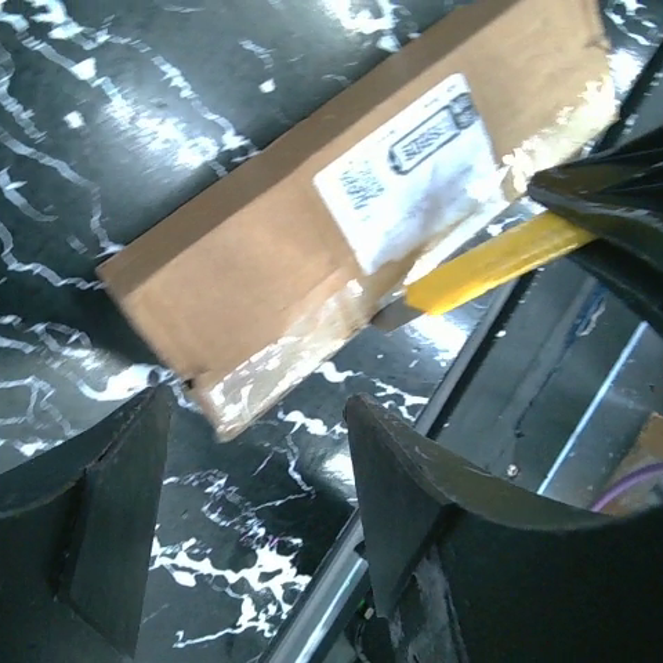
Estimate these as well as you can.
Operator: The white label is how far from the camera?
Robot: 0.215 m
Operator: Edge to edge, how wide is the white label?
Robot: 0.051 m
Operator: What's the physical length of the yellow utility knife?
Robot: 0.083 m
